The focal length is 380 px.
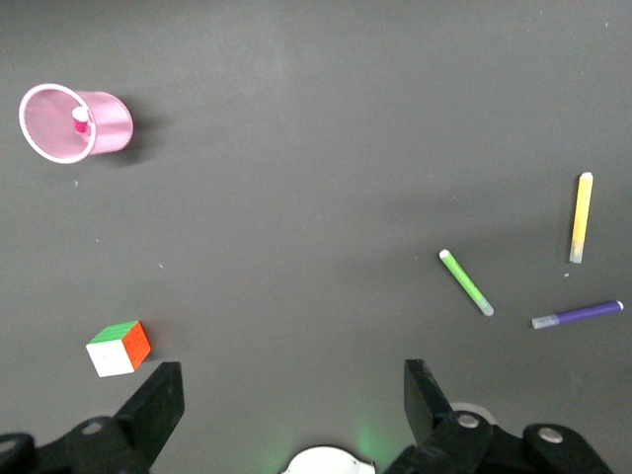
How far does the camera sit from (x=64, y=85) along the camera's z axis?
524 mm

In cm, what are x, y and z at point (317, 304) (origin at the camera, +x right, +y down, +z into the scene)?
(-0.3, 10.2, 61.5)

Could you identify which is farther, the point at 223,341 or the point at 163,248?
the point at 223,341

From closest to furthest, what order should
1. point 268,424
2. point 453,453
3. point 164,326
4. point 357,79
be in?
1. point 453,453
2. point 357,79
3. point 164,326
4. point 268,424

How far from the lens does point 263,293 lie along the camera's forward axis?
61.3 centimetres

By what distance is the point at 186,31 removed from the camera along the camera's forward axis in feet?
1.63

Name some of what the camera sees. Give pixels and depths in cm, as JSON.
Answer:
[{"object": "colour cube", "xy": [119, 348], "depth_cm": 58.9}]

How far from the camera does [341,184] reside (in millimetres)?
551

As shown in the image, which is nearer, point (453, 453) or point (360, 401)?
point (453, 453)

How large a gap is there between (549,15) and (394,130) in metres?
0.23

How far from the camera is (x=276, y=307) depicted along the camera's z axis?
619mm

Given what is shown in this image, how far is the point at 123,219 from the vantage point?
584 mm

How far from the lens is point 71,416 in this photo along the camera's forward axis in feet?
2.34

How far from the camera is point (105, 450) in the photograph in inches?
3.65

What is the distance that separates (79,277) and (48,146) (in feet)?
0.78

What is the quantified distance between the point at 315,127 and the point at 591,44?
363mm

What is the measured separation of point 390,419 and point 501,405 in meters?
0.19

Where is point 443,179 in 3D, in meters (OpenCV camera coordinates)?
(0.177, -0.088, 0.541)
